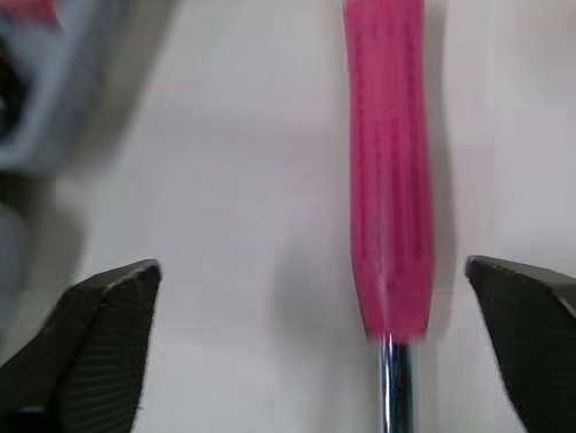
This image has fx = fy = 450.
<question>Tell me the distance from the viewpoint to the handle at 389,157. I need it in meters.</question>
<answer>0.124m</answer>
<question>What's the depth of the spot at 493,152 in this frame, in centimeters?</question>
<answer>12.6cm</answer>
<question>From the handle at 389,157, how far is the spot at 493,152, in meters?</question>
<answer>0.029m</answer>
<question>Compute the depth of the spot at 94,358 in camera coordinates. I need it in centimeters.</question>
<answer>6.4cm</answer>
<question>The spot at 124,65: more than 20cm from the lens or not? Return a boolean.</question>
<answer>false</answer>
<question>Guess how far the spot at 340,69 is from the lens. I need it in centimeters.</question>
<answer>13.9cm</answer>
